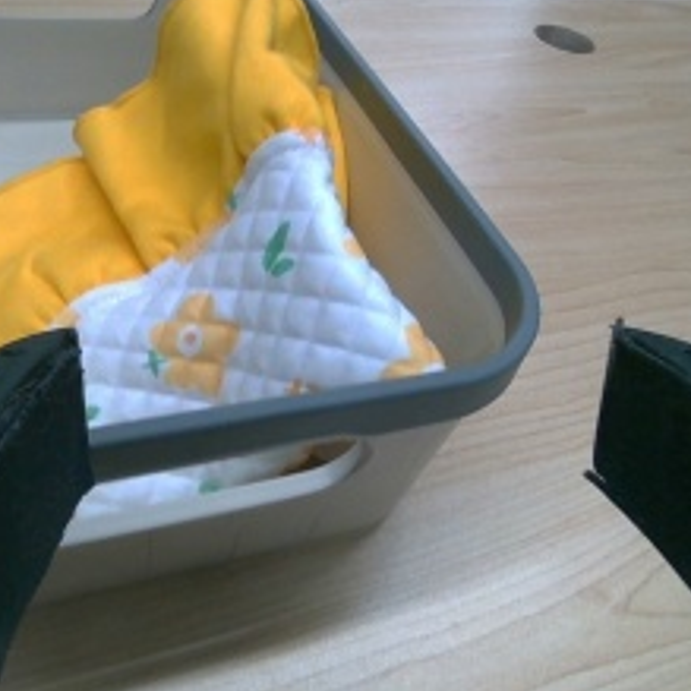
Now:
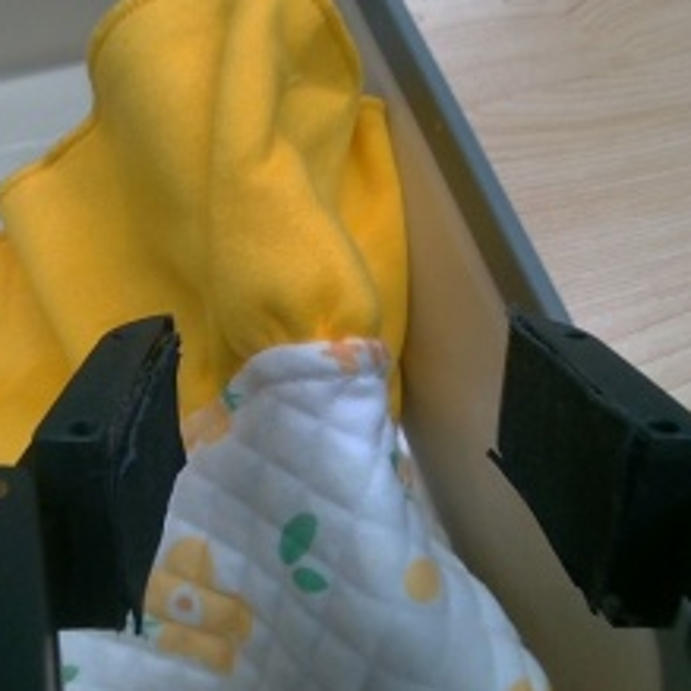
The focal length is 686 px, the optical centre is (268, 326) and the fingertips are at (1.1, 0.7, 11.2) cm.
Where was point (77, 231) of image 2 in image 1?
[131, 142]
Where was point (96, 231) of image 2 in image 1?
[144, 142]
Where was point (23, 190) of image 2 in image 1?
[97, 120]
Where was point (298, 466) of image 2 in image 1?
[279, 201]
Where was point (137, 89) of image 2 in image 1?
[189, 34]
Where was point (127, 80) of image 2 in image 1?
[183, 31]
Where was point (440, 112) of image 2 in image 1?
[375, 92]
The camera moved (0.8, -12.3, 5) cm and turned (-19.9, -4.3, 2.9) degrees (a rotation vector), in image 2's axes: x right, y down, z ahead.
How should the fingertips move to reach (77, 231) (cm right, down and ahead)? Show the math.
Match in image 1: (131, 142)
Lens distortion: small
With the camera's turn undone = (131, 142) rotated by (19.9, 4.3, -2.9) degrees = (148, -140)
Shift in y = -140 − 231 = -371 px
Pixels from centre = -140 − 326 = -466 px
Depth = (focal length × move down − pixels from centre × move ahead) / shift = (686 × (-12.3) − (-466) × 5) / (-371) = (-8437.8 − (-2330)) / (-371) = -6107.8 / (-371) = 16.5 cm
Right of the camera = (x − centre x) × depth / focal length = (77 − 268) × 16.5 / 686 = -4.6 cm
Down from the camera = (y − centre y) × depth / focal length = (231 − 326) × 16.5 / 686 = -2.3 cm
Offset = (right, down, depth) − fingertips = (-4.6, -2.3, 16.5) − (1.1, 0.7, 11.2) = (-5.7, -3.0, 5.3) cm
Between the fingers? no
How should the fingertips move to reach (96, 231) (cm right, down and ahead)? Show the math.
Match in image 1: (144, 142)
Lens distortion: small
With the camera's turn undone = (144, 142) rotated by (19.9, 4.3, -2.9) degrees = (163, -141)
Shift in y = -141 − 231 = -372 px
Pixels from centre = -141 − 326 = -467 px
Depth = (focal length × move down − pixels from centre × move ahead) / shift = (686 × (-12.3) − (-467) × 5) / (-372) = (-8437.8 − (-2335)) / (-372) = -6102.8 / (-372) = 16.4 cm
Right of the camera = (x − centre x) × depth / focal length = (96 − 268) × 16.4 / 686 = -4.1 cm
Down from the camera = (y − centre y) × depth / focal length = (231 − 326) × 16.4 / 686 = -2.3 cm
Offset = (right, down, depth) − fingertips = (-4.1, -2.3, 16.4) − (1.1, 0.7, 11.2) = (-5.2, -3.0, 5.2) cm
Between the fingers? no
